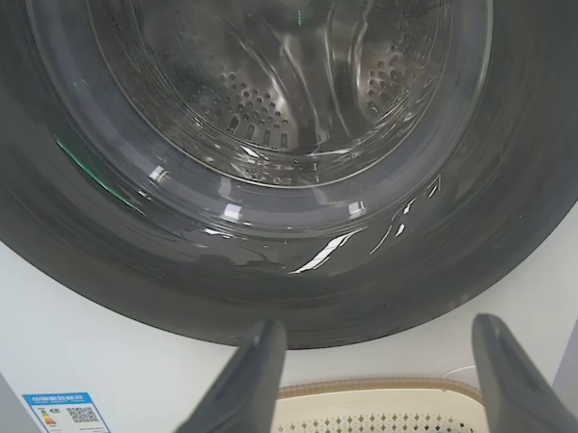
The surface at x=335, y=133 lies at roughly 40.6cm from the camera.
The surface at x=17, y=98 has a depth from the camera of 35.1cm.
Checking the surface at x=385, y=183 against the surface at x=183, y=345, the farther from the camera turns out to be the surface at x=183, y=345.
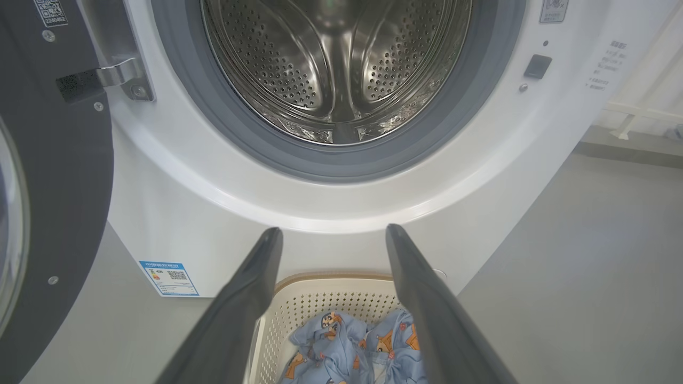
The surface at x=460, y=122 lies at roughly 29.6cm from the camera.
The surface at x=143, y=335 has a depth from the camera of 43.4cm.
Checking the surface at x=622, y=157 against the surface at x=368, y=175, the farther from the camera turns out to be the surface at x=622, y=157.
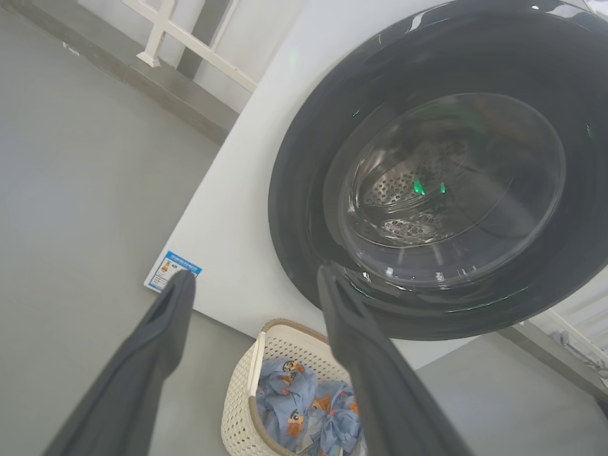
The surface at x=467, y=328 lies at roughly 54.7cm from the camera.
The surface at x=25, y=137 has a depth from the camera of 61.3cm.
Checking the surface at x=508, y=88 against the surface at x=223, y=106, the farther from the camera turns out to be the surface at x=223, y=106.
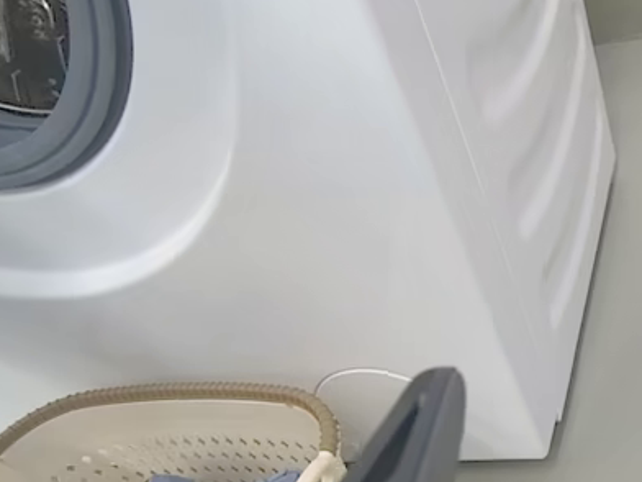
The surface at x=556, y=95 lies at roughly 63.9cm from the camera.
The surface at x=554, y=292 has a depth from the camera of 61.0cm.
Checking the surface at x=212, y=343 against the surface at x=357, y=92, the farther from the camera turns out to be the surface at x=212, y=343.
